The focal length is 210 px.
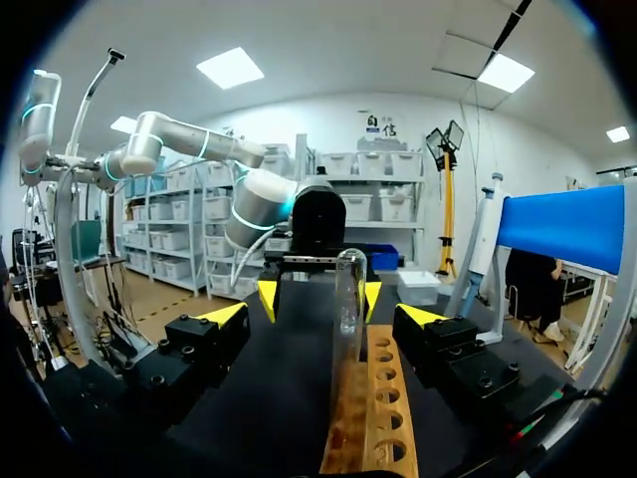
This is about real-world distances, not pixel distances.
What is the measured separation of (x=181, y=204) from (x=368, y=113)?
102.51 inches

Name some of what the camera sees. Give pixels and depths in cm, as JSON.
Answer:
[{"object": "tube", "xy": [347, 300], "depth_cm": 12.3}, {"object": "rack", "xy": [368, 407], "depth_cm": 12.1}]

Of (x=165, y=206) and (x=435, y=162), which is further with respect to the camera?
(x=165, y=206)

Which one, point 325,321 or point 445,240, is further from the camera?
point 445,240

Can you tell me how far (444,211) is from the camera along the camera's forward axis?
215.3cm

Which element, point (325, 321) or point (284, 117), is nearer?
point (325, 321)

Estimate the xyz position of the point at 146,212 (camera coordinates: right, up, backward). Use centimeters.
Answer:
(-273.9, 31.0, -241.3)

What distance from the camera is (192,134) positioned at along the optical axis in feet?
1.693

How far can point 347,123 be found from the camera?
231.7cm

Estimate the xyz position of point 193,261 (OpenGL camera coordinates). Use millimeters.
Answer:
(-1587, -355, -2220)

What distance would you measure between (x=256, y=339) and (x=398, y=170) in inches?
71.17

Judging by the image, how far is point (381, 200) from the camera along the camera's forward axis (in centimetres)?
178.0

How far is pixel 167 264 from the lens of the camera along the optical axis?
2.384m

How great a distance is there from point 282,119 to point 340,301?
2.863 m

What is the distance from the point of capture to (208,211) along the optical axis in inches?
81.18

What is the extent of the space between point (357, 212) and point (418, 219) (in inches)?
29.94

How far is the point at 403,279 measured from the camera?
21.47 inches

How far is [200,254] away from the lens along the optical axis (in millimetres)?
2477
